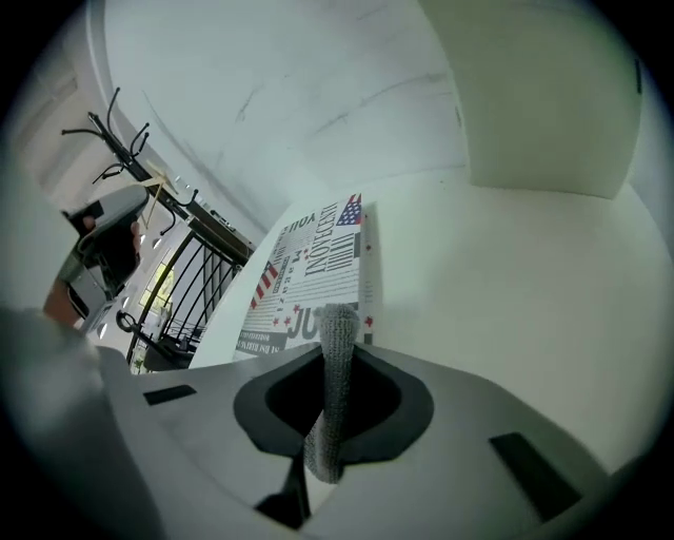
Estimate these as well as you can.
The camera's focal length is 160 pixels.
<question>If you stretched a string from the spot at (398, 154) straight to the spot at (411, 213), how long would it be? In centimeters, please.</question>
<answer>roughly 12.6cm</answer>
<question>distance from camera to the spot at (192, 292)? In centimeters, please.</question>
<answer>roughly 229.0cm</answer>
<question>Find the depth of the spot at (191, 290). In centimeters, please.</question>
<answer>roughly 228.4cm</answer>
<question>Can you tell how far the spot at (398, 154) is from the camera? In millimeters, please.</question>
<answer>roughly 231mm</answer>
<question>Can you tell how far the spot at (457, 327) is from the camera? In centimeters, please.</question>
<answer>roughly 10.5cm</answer>
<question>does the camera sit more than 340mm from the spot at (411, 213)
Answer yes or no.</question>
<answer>no</answer>
